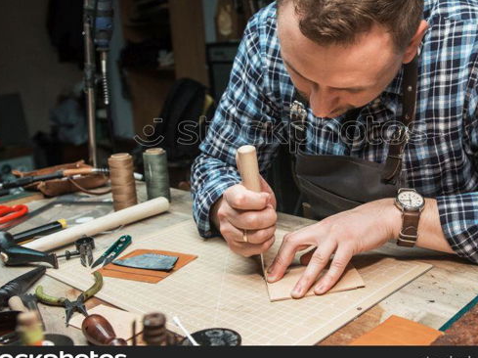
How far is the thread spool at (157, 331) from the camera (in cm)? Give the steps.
Opposite edges: (155, 312), (155, 345)
Physical size parallel to the image plane ≈ 4.2 cm
Size in pixels = 345 - 312 = 33 px
Focal length ≈ 560 px
Depth = focal length · physical size / size in pixels = 560 · 4.2 / 33 = 71.3 cm
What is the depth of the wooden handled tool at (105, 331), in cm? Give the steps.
Opposite edges: (91, 314), (121, 345)
Physical size parallel to the image plane ≈ 6.7 cm
Size in pixels = √((121 - 91)² + (345 - 314)²) = 43 px
Depth = focal length · physical size / size in pixels = 560 · 6.7 / 43 = 87.3 cm
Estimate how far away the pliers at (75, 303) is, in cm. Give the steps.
Opposite edges: (34, 297), (103, 280)
Physical size parallel to the image plane ≈ 12.9 cm
Size in pixels = √((103 - 34)² + (297 - 280)²) = 71 px
Depth = focal length · physical size / size in pixels = 560 · 12.9 / 71 = 101.7 cm
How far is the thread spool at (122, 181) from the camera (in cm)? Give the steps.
Opposite edges: (119, 153), (126, 208)
Physical size parallel to the image plane ≈ 15.5 cm
Size in pixels = √((126 - 119)² + (208 - 153)²) = 55 px
Depth = focal length · physical size / size in pixels = 560 · 15.5 / 55 = 157.8 cm
